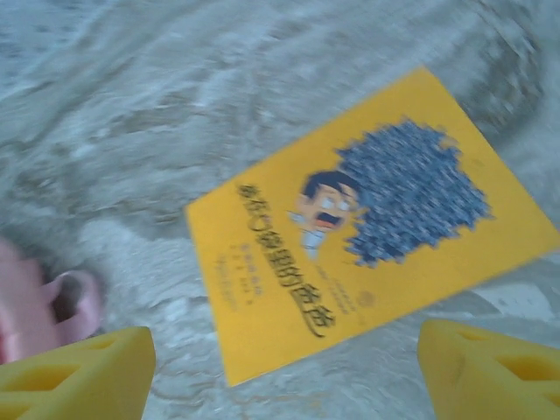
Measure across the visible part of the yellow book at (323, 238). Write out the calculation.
Actual span ~ 20.9 cm
Edges: (209, 294), (496, 154)
Span in pixels = sqrt((496 - 209)**2 + (294 - 154)**2) = 319 px
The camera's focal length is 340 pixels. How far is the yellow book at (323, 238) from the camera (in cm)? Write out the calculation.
Depth = focal length * actual span / span in pixels = 340 * 20.9 / 319 = 22.3 cm
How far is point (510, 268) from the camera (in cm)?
18.7
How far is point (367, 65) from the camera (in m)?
0.27
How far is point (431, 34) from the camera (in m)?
0.25
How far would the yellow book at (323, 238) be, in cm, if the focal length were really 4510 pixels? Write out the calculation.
Depth = focal length * actual span / span in pixels = 4510 * 20.9 / 319 = 295.5 cm
